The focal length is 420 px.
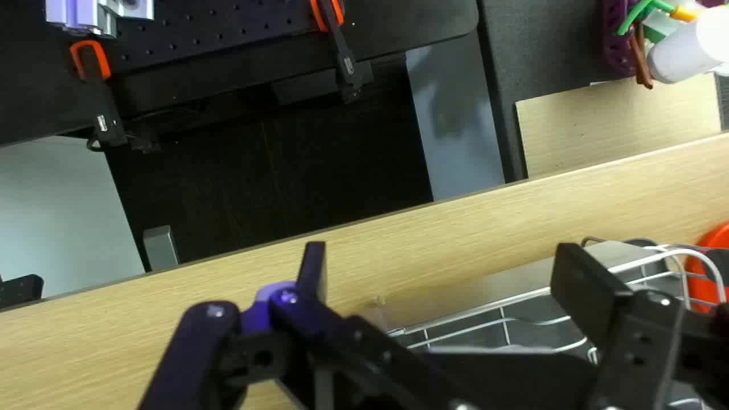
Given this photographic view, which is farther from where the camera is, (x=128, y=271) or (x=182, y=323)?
(x=128, y=271)

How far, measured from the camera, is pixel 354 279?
47.2cm

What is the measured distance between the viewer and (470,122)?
83.1 cm

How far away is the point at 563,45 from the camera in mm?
692

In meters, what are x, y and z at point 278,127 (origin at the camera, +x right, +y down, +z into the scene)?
(-0.247, -0.231, 1.210)

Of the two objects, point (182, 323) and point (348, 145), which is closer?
point (182, 323)

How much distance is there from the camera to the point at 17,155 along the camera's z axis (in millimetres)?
854

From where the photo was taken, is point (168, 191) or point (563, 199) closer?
point (563, 199)

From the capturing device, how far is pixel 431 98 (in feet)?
3.409

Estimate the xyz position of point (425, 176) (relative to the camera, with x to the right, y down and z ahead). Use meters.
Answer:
(0.188, -0.092, 1.275)

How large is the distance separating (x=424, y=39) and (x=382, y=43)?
0.051 meters

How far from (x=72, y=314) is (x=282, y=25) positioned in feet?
1.249

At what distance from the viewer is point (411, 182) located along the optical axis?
1.272 metres

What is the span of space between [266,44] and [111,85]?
0.177 meters

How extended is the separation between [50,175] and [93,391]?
693 mm

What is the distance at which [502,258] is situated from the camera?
492 millimetres

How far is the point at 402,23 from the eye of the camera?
49.3 centimetres

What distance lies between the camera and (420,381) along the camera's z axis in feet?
0.248

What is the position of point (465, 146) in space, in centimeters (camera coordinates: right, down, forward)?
(21.4, -13.0, 88.8)

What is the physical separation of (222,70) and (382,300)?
31.5 cm

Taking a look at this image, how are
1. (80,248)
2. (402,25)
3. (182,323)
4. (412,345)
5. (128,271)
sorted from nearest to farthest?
(182,323)
(412,345)
(402,25)
(80,248)
(128,271)

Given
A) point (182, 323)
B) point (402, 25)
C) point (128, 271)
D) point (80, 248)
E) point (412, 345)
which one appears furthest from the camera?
point (128, 271)

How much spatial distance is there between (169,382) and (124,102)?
47.6 cm
